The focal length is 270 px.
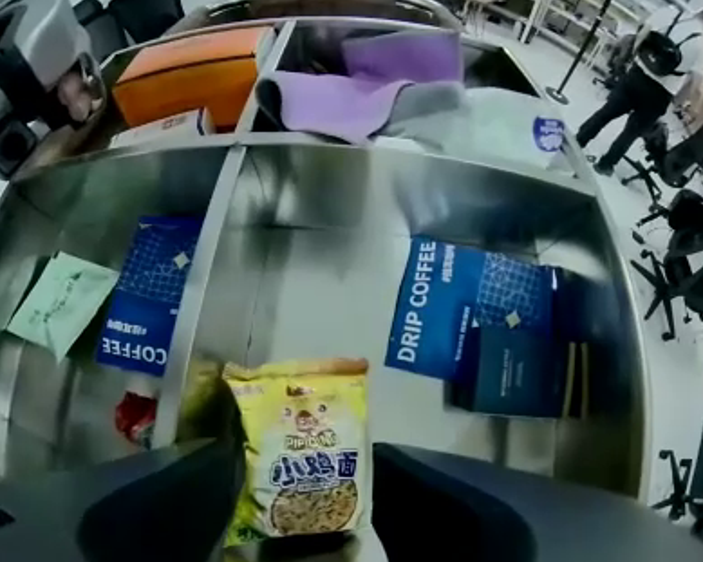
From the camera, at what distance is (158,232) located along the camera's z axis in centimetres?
17.8

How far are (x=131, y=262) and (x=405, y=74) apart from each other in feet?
0.98

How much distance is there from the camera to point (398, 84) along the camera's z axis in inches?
6.55

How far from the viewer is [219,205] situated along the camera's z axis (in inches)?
4.58

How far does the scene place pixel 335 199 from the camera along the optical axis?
0.585 feet

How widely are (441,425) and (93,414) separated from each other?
0.26m

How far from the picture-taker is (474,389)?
149 millimetres

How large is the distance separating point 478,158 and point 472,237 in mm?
78

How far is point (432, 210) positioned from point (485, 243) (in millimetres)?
62

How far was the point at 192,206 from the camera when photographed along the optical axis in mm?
180

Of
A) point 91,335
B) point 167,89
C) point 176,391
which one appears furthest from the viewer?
point 167,89

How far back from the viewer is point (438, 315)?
0.581 ft

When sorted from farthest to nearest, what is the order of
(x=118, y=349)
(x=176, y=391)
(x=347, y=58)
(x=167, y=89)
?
1. (x=347, y=58)
2. (x=167, y=89)
3. (x=118, y=349)
4. (x=176, y=391)

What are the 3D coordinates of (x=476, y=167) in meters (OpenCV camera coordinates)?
(0.070, -0.064, 0.145)

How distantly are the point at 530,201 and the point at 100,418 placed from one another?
34.1 cm

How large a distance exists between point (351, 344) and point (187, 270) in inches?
5.06

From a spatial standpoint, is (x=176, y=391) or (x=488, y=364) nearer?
(x=176, y=391)

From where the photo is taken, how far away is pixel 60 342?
13.3 cm

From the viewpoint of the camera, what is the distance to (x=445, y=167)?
0.15m

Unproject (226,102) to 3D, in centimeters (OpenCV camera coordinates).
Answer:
(-11.1, -17.3, 21.8)

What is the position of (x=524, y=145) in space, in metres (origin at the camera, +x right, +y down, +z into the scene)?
(0.105, -0.082, 0.147)

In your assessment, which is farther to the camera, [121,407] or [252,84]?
[252,84]

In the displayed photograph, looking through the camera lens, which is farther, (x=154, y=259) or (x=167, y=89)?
(x=167, y=89)
